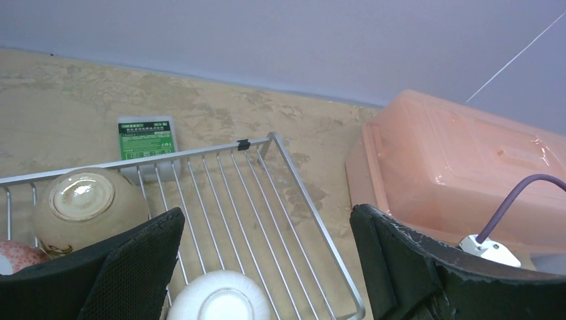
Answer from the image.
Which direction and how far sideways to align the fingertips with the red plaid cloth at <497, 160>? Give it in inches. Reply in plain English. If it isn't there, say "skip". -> skip
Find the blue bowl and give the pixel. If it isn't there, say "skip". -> skip
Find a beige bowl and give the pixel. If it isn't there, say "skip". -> <87, 200>
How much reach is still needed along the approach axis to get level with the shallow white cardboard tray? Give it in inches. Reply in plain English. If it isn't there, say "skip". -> skip
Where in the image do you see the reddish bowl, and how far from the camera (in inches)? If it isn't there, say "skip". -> <13, 257>, 10.7 inches
